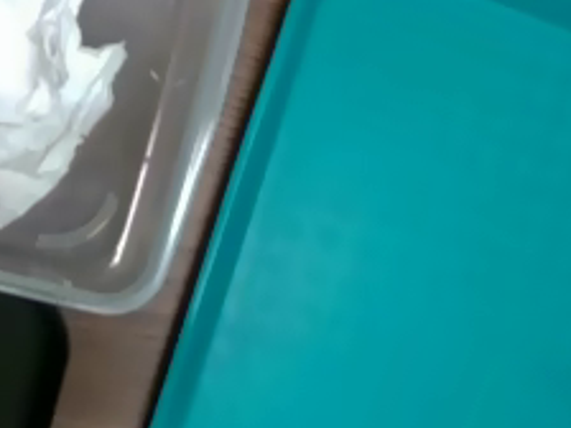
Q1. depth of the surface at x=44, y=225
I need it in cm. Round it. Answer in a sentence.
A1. The camera sees the surface at x=44, y=225 at a depth of 36 cm.

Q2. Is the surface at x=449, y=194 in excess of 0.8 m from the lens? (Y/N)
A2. N

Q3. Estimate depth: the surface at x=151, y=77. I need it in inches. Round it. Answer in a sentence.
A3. The surface at x=151, y=77 is at a depth of 15 in.

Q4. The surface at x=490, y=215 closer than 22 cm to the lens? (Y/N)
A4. N

